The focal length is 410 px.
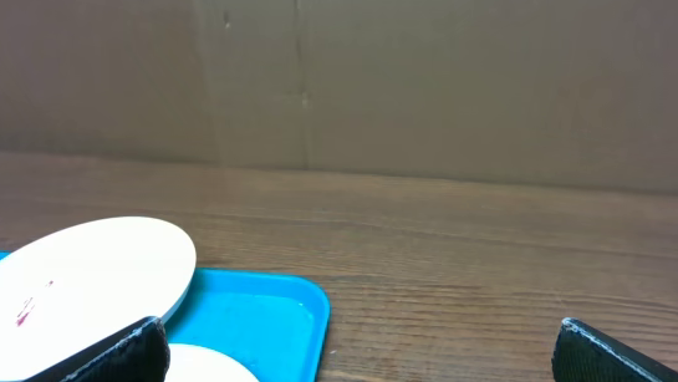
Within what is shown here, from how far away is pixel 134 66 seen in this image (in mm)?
628

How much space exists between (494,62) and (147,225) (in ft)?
1.509

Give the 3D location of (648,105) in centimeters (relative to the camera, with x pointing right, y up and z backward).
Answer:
(40.3, 11.2, -50.1)

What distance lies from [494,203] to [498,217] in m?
0.037

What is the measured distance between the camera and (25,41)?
2.125ft

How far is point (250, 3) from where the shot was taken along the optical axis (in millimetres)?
548

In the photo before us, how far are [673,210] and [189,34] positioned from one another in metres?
0.707

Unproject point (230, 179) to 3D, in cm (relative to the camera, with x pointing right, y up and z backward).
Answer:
(-16.4, 1.7, -62.3)

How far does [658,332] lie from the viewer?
324mm

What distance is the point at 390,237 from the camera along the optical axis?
1.544 ft

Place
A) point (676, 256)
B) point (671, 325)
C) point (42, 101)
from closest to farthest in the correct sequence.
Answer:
point (671, 325)
point (676, 256)
point (42, 101)

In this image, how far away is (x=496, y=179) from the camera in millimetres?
594

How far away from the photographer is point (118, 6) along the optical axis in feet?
1.930

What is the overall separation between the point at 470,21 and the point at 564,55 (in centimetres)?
12.7

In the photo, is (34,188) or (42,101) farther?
(42,101)

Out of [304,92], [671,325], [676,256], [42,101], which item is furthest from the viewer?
[42,101]

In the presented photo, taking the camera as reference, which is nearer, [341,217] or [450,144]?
[341,217]

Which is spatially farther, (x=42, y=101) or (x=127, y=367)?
(x=42, y=101)

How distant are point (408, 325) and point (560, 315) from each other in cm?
13.7

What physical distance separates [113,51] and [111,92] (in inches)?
2.69

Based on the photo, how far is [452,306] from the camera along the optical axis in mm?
362

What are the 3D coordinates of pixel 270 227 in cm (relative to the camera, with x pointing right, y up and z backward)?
(-8.3, -4.4, -49.7)

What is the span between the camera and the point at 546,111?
21.00 inches
